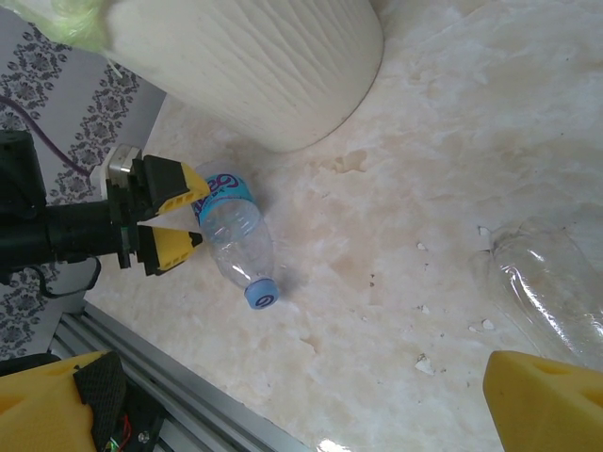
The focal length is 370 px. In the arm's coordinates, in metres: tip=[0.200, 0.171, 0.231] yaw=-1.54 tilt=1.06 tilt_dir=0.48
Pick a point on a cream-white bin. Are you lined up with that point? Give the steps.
Cream-white bin: pixel (273, 65)
Going straight down, the gripper lands at: (499, 391)
Error right in the picture ≈ -0.104 m
Error up in the picture ≈ 0.271 m
Picture right, in the arm's axes = (cos(yaw), sin(yaw)) = (cos(-1.54), sin(-1.54)) = (0.031, -1.000)
Picture up, in the arm's axes = (-sin(yaw), cos(yaw)) = (1.000, 0.031)
Move = error right × picture right + error up × picture up = -0.104 × (0.031, -1.000) + 0.271 × (1.000, 0.031) = (0.268, 0.112) m
Target = tip + move = (0.200, 0.171) + (0.268, 0.112) = (0.468, 0.283) m
Length of the move = √(0.268² + 0.112²) = 0.290 m
Lined up (within 0.02 m)? 0.290 ≥ 0.02, so no
